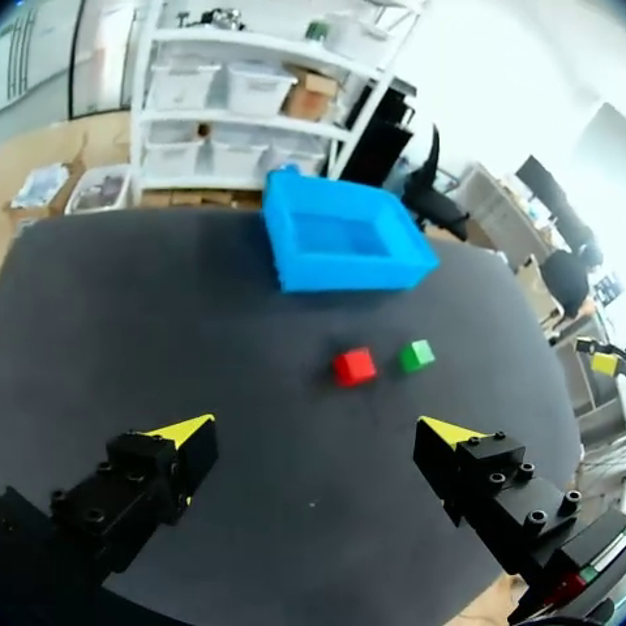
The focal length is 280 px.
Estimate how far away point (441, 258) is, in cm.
53.3
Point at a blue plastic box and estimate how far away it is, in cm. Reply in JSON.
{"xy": [343, 235], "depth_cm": 43.5}
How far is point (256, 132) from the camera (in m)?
1.243
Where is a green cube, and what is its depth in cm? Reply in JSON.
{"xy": [415, 355], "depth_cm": 32.9}
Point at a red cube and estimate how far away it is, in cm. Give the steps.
Position in the image: (354, 365)
Endpoints: (336, 373), (372, 361)
Size in pixels = √((372 - 336)² + (373 - 361)²) = 38 px
True size ≈ 4.1 cm
Depth = focal length · true size / size in pixels = 280 · 4.1 / 38 = 30.2 cm
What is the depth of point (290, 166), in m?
1.281
